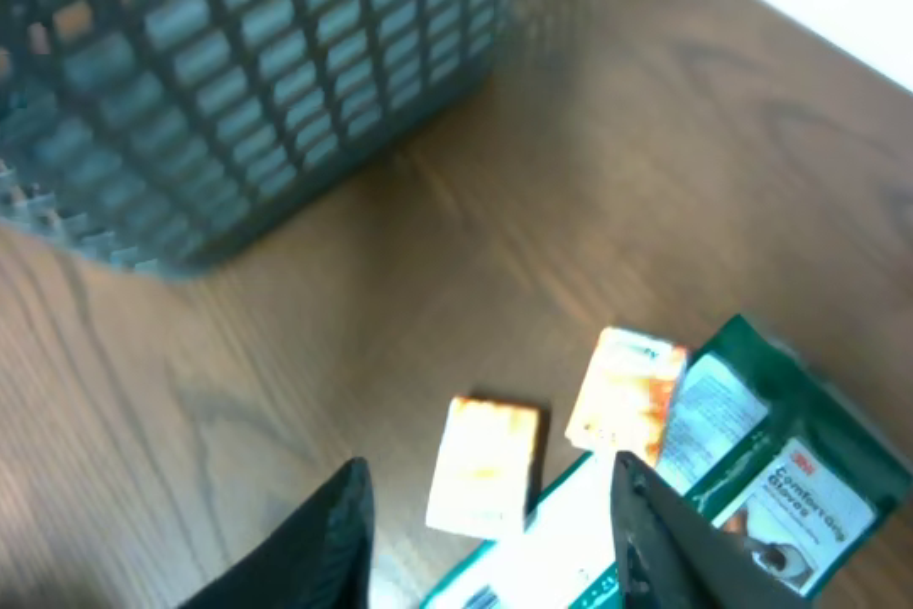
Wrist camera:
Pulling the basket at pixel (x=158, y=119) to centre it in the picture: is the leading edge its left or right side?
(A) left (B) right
(B)
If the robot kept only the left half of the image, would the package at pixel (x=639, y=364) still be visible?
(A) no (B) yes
(A)
